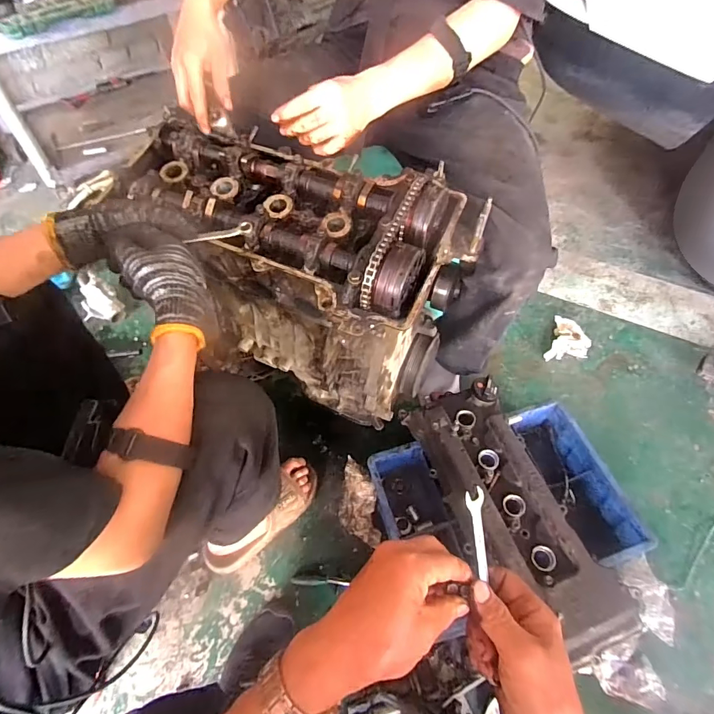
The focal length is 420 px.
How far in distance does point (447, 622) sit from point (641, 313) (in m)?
1.168

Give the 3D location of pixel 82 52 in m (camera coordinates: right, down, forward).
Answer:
(-0.986, -1.094, 1.572)

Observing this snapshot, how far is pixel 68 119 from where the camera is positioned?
140.4 cm

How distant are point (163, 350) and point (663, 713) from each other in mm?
929

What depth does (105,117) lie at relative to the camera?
1457 millimetres

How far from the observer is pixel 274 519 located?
0.803 metres

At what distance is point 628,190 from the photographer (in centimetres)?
138.5

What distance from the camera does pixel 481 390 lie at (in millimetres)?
819

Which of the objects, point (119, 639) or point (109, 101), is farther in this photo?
point (109, 101)

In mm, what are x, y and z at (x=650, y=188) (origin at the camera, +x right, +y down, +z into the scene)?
(916, -522, 1305)

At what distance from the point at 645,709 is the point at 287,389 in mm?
883

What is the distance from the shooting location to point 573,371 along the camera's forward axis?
1.039m

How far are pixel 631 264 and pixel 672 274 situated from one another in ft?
0.392

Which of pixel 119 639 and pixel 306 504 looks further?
pixel 306 504

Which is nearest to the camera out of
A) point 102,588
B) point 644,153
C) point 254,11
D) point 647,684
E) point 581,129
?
point 102,588

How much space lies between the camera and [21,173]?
1.436m

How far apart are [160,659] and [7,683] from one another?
0.356m

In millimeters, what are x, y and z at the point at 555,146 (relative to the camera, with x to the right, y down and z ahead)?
(750, -791, 1588)

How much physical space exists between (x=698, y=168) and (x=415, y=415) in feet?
3.554

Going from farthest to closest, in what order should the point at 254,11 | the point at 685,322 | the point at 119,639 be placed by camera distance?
the point at 254,11 → the point at 685,322 → the point at 119,639

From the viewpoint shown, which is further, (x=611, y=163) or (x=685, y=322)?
(x=611, y=163)

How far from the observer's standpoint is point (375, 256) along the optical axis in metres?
0.464

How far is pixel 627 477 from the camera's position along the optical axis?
882 mm
